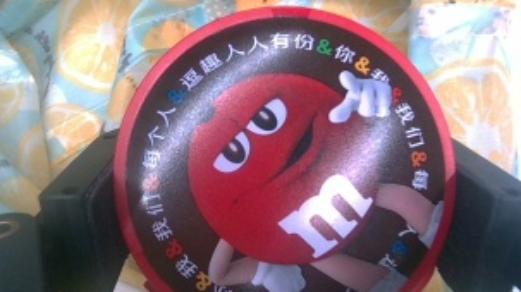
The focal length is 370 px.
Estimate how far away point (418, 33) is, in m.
0.124
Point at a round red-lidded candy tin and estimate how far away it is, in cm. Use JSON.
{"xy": [284, 191], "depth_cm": 8.0}
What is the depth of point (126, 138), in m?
0.080
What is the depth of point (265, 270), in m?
0.081
